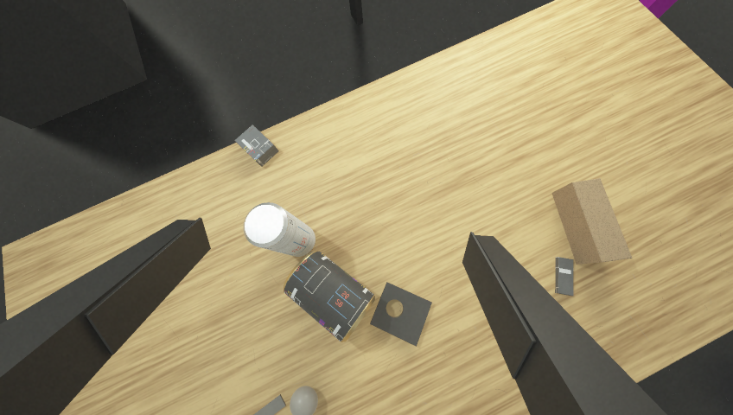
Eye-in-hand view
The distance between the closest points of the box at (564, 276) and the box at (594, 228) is 0.6 cm.
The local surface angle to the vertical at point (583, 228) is 0 degrees.
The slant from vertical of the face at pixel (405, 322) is 90 degrees.
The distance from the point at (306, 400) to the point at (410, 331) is 16.1 cm.
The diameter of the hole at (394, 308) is 2.5 cm.
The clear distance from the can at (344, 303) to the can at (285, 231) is 1.5 cm.
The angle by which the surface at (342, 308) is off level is 4 degrees.
